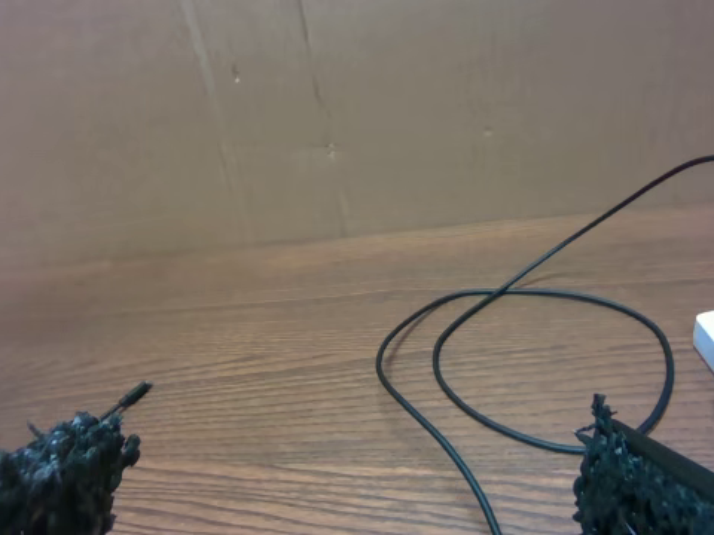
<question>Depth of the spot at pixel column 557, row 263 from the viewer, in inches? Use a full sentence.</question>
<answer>The distance between the lens and the spot at pixel column 557, row 263 is 19.3 inches.</answer>
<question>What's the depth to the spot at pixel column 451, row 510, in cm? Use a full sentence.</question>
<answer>The z-distance from the camera to the spot at pixel column 451, row 510 is 27.6 centimeters.</answer>
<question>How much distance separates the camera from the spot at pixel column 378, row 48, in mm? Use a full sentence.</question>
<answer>The distance between the lens and the spot at pixel column 378, row 48 is 544 millimeters.</answer>
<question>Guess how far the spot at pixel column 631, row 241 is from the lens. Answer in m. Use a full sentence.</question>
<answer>From where the picture was taken, the spot at pixel column 631, row 241 is about 0.501 meters away.</answer>
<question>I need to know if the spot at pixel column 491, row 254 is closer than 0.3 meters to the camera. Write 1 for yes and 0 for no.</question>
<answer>0</answer>
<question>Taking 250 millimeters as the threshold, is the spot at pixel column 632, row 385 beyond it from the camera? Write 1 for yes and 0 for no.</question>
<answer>1</answer>
